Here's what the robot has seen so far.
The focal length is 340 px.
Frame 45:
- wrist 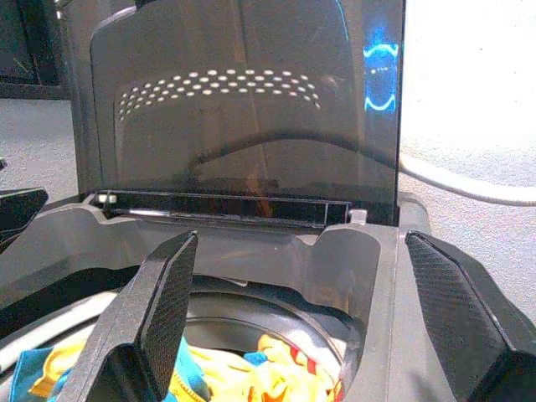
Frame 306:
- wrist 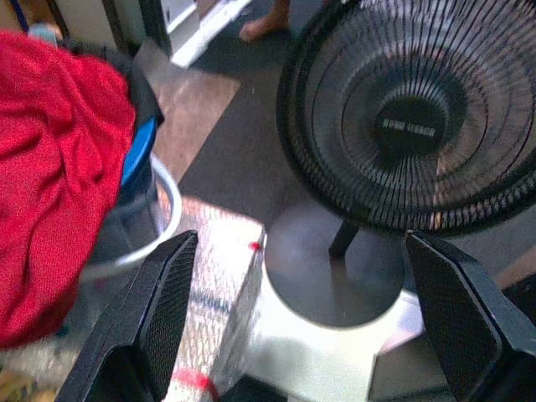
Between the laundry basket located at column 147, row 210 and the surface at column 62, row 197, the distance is 10.4 cm.
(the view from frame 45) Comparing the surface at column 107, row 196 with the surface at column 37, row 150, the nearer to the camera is the surface at column 107, row 196.
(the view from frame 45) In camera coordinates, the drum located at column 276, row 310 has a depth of 44.2 cm.
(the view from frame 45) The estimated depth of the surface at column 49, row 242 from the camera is 43.8 cm.
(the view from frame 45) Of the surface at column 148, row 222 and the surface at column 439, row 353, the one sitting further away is the surface at column 148, row 222.
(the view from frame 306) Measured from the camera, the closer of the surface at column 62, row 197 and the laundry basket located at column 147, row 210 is the surface at column 62, row 197.
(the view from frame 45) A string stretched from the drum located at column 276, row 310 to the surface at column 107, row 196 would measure 27.8 cm.
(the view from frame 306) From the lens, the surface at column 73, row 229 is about 25.6 cm away.
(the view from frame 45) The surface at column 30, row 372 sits 38.1 cm from the camera.
